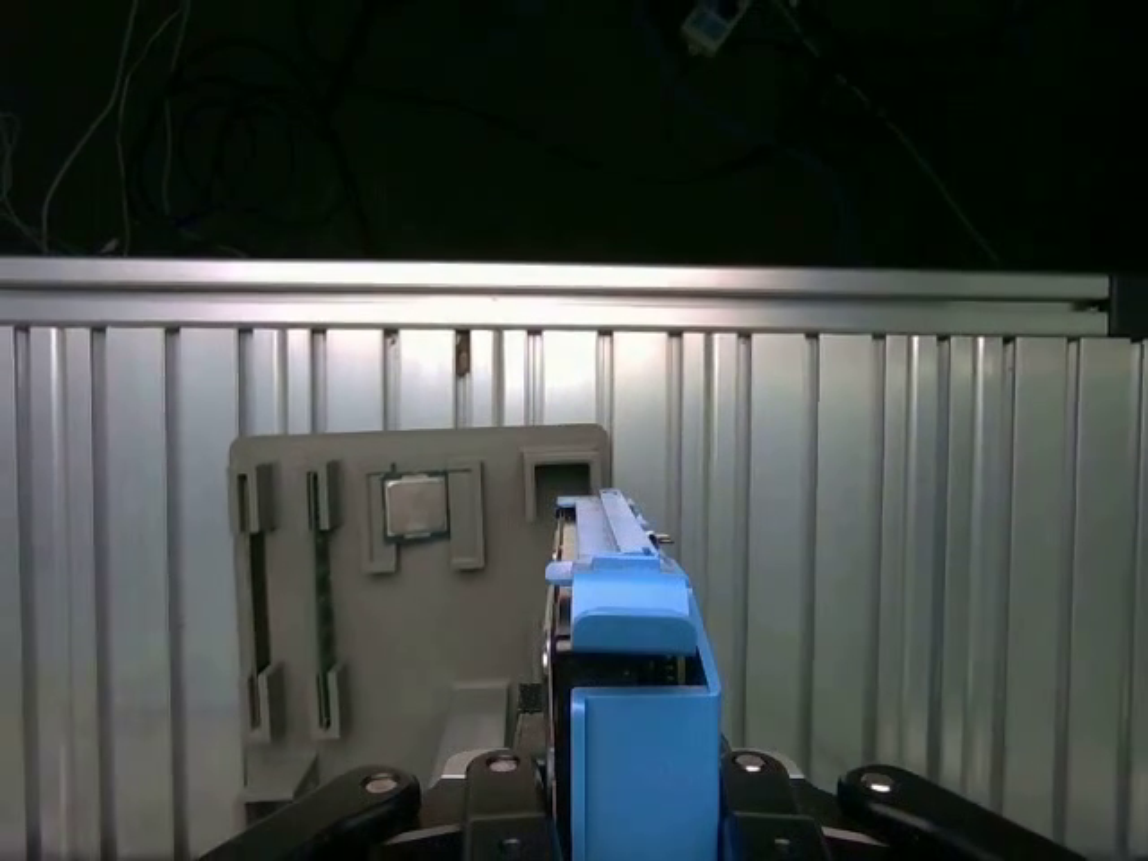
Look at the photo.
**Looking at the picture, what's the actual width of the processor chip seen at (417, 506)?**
My estimate is 3.2 centimetres.

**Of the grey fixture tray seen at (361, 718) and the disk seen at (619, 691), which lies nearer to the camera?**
The disk.

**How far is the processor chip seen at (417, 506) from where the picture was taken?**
The processor chip seen at (417, 506) sits about 38.1 centimetres away.

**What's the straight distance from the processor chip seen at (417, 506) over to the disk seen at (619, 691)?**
Estimated: 29.2 centimetres.

